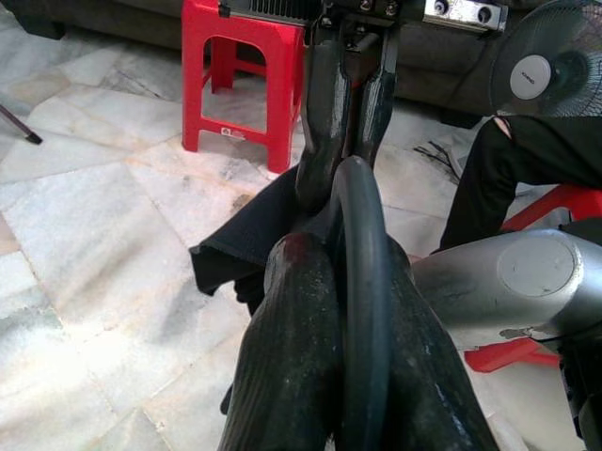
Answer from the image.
In this image, the depth of pixel (125, 68) is roughly 134.1 cm.
The estimated distance from pixel (278, 108) to pixel (583, 370) is 95.4 cm.
Going straight from pixel (125, 68) to pixel (198, 195) covers 64.1 cm.
The segment joining pixel (231, 206) and pixel (179, 376) has a length of 46.6 cm.
The distance from the camera to pixel (179, 376) is 81.0 cm.
The depth of pixel (198, 195) is 107.7 cm.
In camera coordinates, pixel (579, 318) has a depth of 27.2 cm.
Pixel (278, 108) and pixel (583, 370) differ in depth, and the closer of them is pixel (583, 370).
